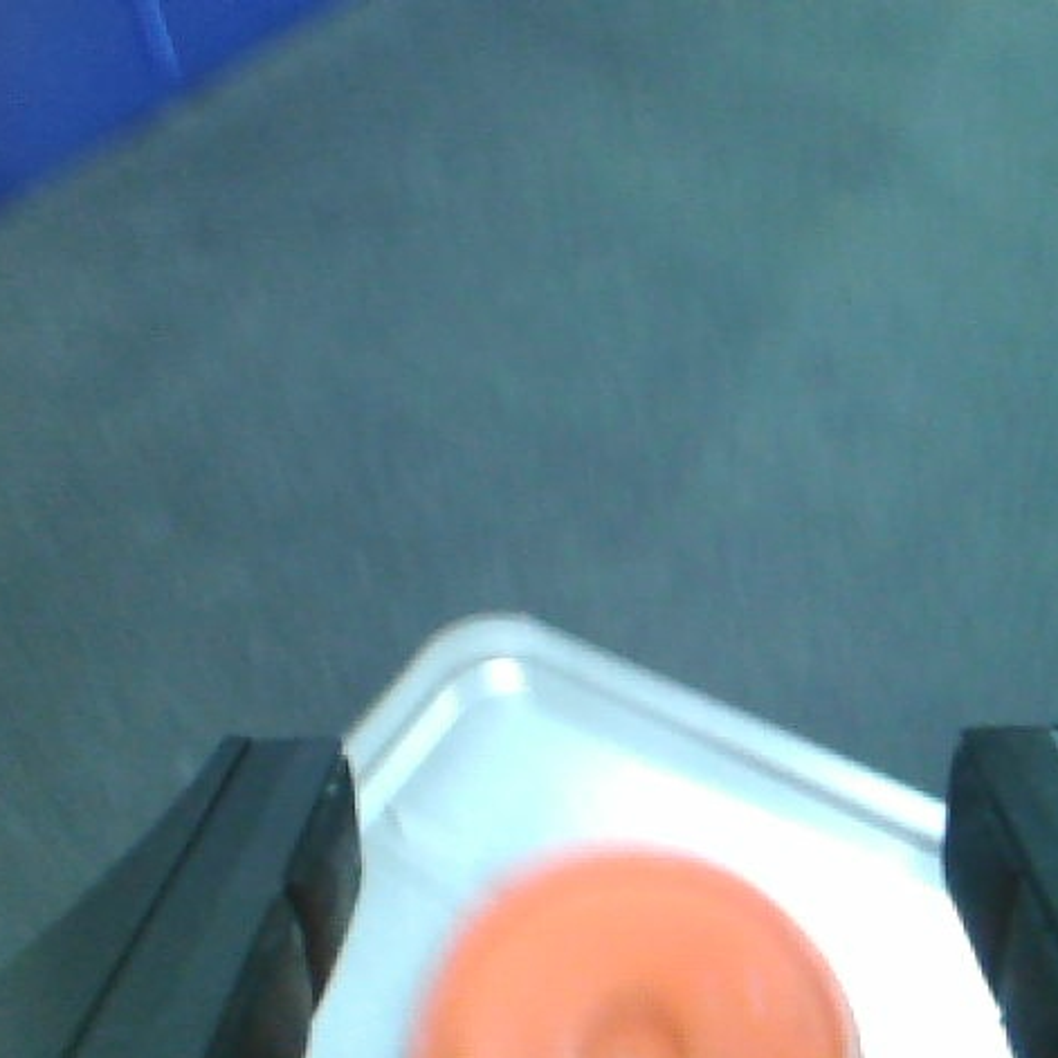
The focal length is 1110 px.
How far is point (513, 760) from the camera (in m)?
0.228
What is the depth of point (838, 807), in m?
0.215
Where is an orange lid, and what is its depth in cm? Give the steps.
Location: (641, 971)
Edge pixels: (445, 964), (825, 964)
Span in pixels = 825 - 445 = 380 px
Physical span ≈ 4.0 cm
Distance from the camera = focal length × physical span / span in pixels = 1110 × 4.0 / 380 = 11.7 cm
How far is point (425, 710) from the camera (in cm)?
23.4
